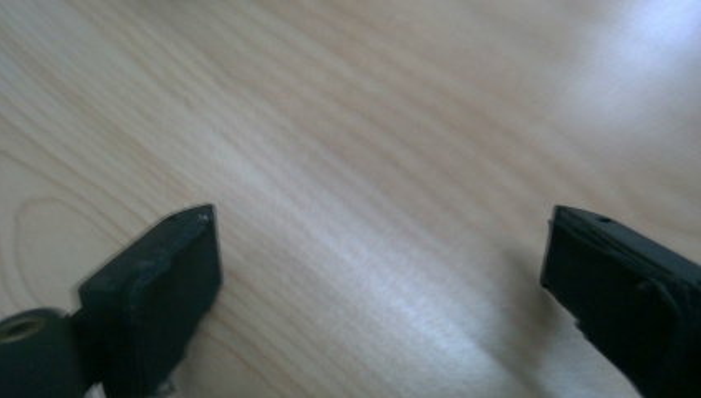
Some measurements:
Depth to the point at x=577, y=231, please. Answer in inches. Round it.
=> 3in.
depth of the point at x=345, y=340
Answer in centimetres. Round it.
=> 9cm.
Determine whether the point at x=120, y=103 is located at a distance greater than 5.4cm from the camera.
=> Yes.
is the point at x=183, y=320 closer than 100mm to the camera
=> Yes.
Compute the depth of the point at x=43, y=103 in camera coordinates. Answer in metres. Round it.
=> 0.13m.
